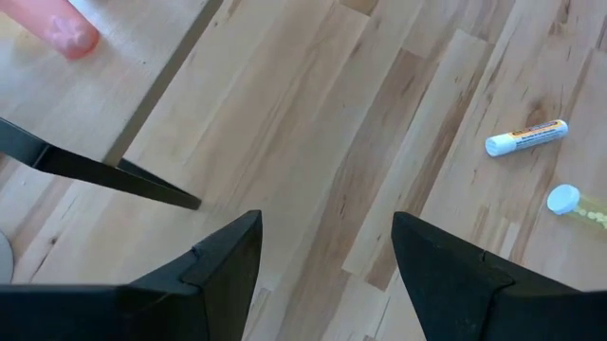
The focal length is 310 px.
point [456, 155] to point [302, 194] straight line (centimetres): 15.4
camera range to point [81, 204] (centimetres): 29.1
point [456, 155] depth estimate (centimetres): 29.6
dist point [463, 42] to point [70, 169] (centimetres): 35.4
camera proximity point [493, 262] vs point [288, 222]: point [493, 262]
distance point [288, 222] to point [493, 262] (centimetres): 22.6
